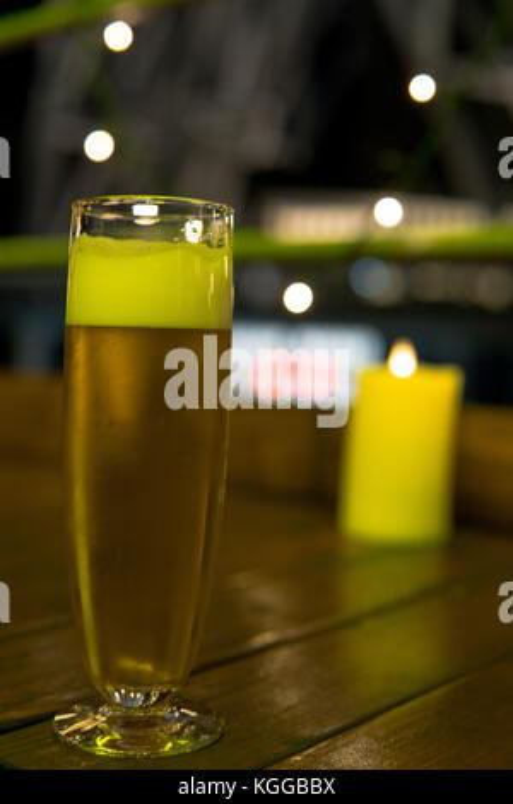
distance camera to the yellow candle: 93.5 centimetres.
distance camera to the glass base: 54.7 centimetres.
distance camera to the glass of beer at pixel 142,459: 54.5 centimetres.
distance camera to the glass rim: 55.2 centimetres.
